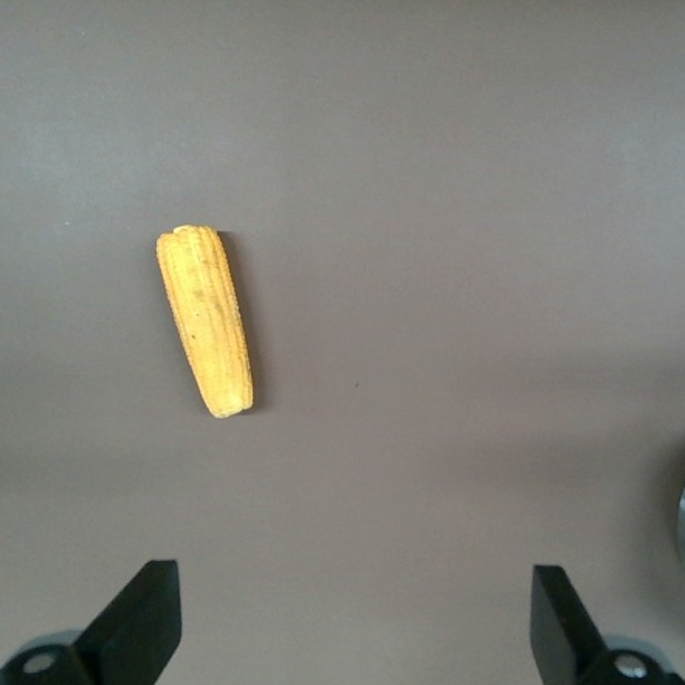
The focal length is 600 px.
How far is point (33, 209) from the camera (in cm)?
49.1
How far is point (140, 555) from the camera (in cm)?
55.6
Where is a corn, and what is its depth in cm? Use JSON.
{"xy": [191, 256], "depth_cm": 45.9}
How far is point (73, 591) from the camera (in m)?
0.56
